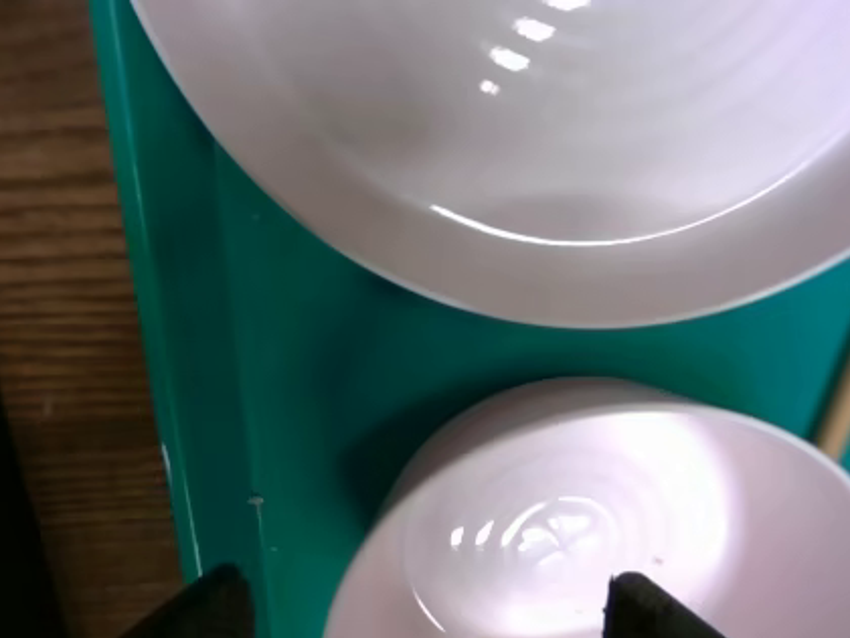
Operator: How far to go forward till I'm level with the bowl at [593, 479]?
A) 13.6cm
B) 6.9cm
C) 4.9cm
D) 9.7cm
Robot: B
Operator: How far to the left or right of where the gripper is pointing is the bowl at [593, 479]?
A) 4.2cm to the right
B) 4.2cm to the left
Robot: A
